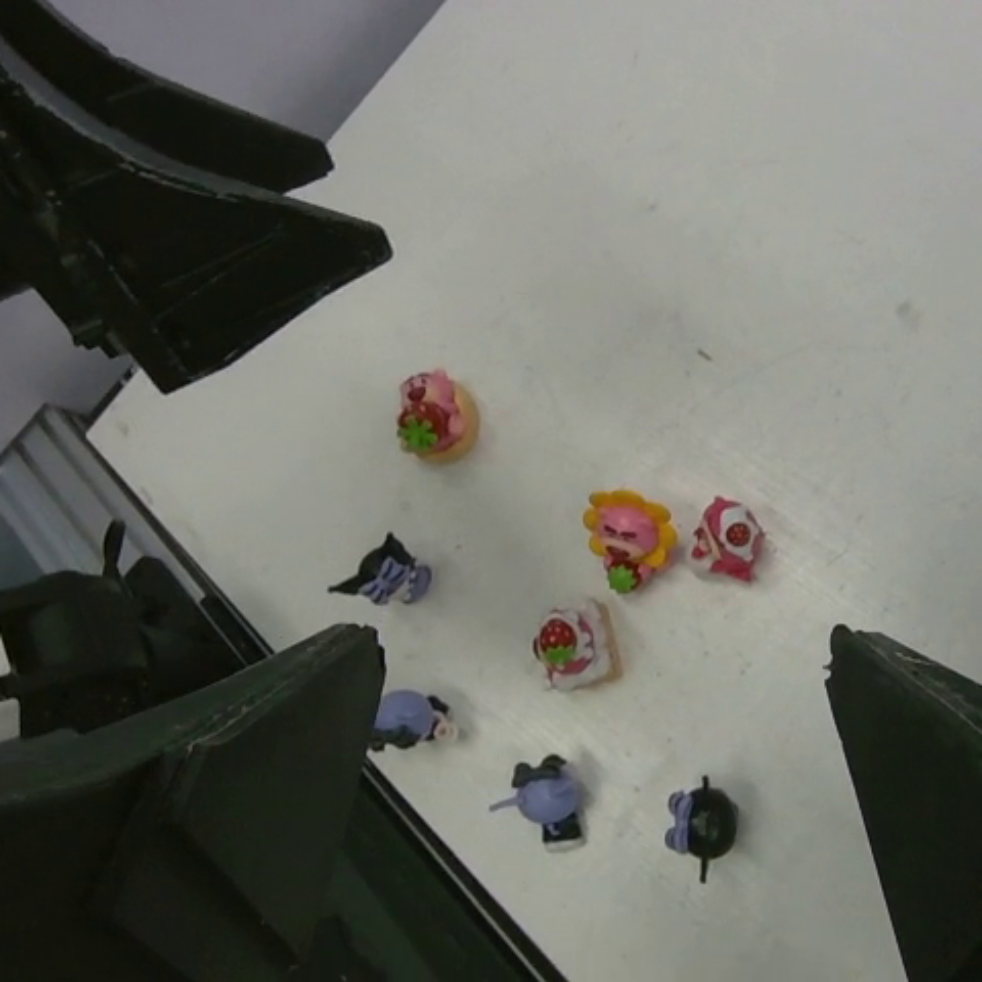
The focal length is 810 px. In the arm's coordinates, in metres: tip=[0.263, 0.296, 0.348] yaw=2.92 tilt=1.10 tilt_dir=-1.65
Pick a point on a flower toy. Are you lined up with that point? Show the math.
Flower toy: at (635, 537)
Where the gripper would land, going straight down: (750, 643)
Error right in the picture ≈ -0.060 m
Error up in the picture ≈ 0.059 m
Picture right, in the arm's axes = (cos(yaw), sin(yaw)) = (cos(2.92), sin(2.92)) = (-0.976, 0.220)
Picture up, in the arm's axes = (-sin(yaw), cos(yaw)) = (-0.220, -0.976)
Move = error right × picture right + error up × picture up = -0.060 × (-0.976, 0.220) + 0.059 × (-0.220, -0.976) = (0.046, -0.071) m
Target = tip + move = (0.263, 0.296) + (0.046, -0.071) = (0.309, 0.225) m
Distance to move = √(0.046² + (-0.071)²) = 0.085 m
Lined up (within 0.02 m)? 0.085 ≥ 0.02, so no
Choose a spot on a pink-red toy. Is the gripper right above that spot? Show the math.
Pink-red toy: at (725, 547)
Where the gripper would land, going straight down: (750, 643)
Error right in the picture ≈ -0.008 m
Error up in the picture ≈ 0.050 m
Picture right, in the arm's axes = (cos(yaw), sin(yaw)) = (cos(2.92), sin(2.92)) = (-0.976, 0.220)
Picture up, in the arm's axes = (-sin(yaw), cos(yaw)) = (-0.220, -0.976)
Move = error right × picture right + error up × picture up = -0.008 × (-0.976, 0.220) + 0.050 × (-0.220, -0.976) = (-0.003, -0.051) m
Target = tip + move = (0.263, 0.296) + (-0.003, -0.051) = (0.260, 0.245) m
Distance to move = √((-0.003)² + (-0.051)²) = 0.051 m
Lined up (within 0.02 m)? 0.051 ≥ 0.02, so no
